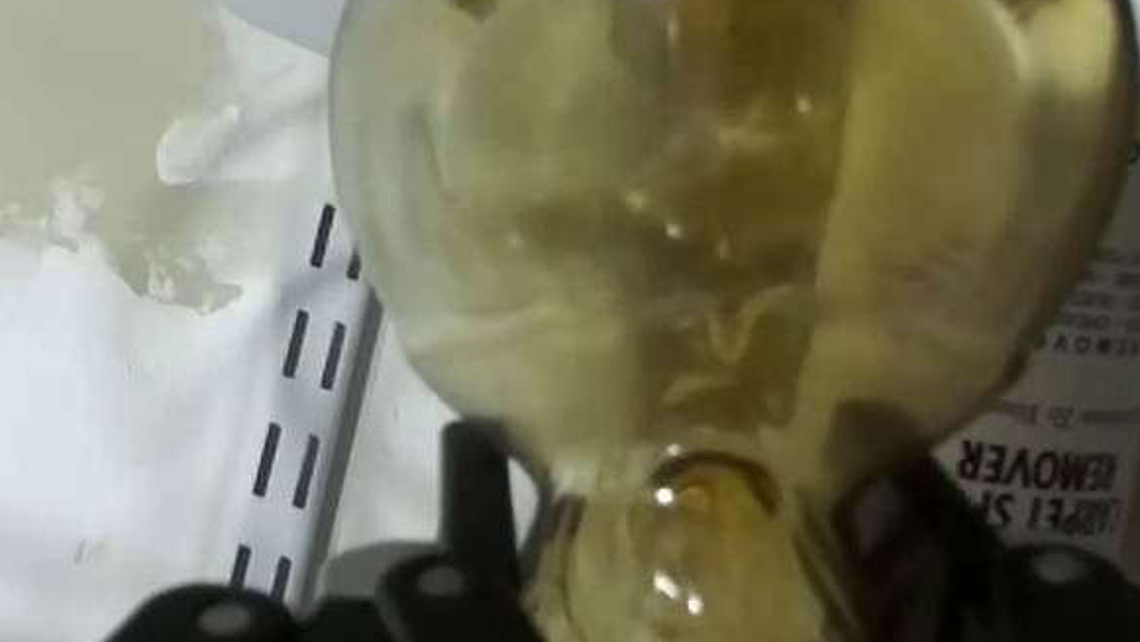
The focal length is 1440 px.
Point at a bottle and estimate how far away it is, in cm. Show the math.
Position in the image: (732, 59)
Edges: (350, 216), (1105, 213)
Apparent size = √((1105 − 350)² + (216 − 213)²) = 755 px
True size ≈ 7.6 cm
Depth = focal length × true size / apparent size = 1440 × 7.6 / 755 = 14.5 cm
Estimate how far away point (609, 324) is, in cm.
13.9
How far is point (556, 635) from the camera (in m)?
0.144
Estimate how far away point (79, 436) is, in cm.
35.5
